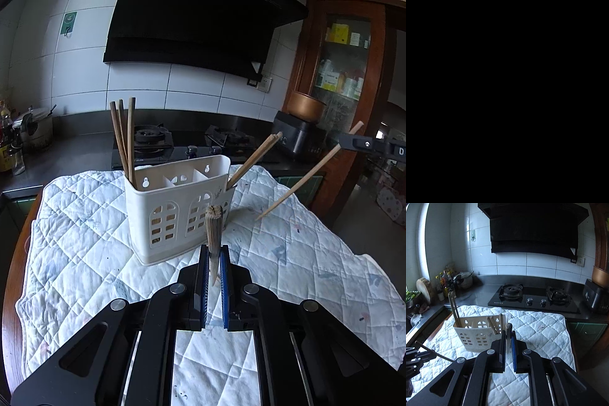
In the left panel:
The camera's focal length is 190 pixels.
The range from the camera to the white plastic utensil holder at (179,206) is 270 mm.
The range from the camera to point (253,120) is 1208 mm.
The range from the camera to the white quilted cloth at (88,250) is 302 mm.
The range from the camera to the wooden cabinet at (338,63) is 767 mm.
The range from the camera to point (74,275) is 252 mm.
The range from the camera to point (144,213) is 241 mm.
